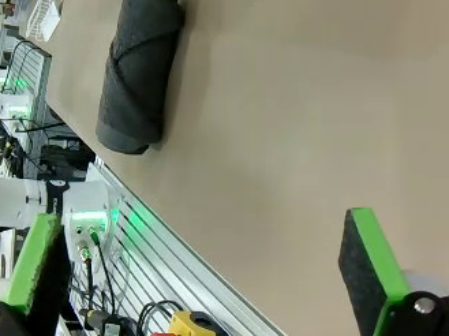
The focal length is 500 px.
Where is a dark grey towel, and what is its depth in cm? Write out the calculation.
Position in the image: (152, 15)
Edges: (107, 61), (168, 73)
Span in the image = sqrt((168 - 107)^2 + (73 - 61)^2) = 62 px
True span: about 7.7 cm
Depth = focal length * true span / span in the image = 500 * 7.7 / 62 = 62.1 cm
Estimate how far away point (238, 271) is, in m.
0.45
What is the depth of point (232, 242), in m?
0.46
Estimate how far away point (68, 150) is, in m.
2.50
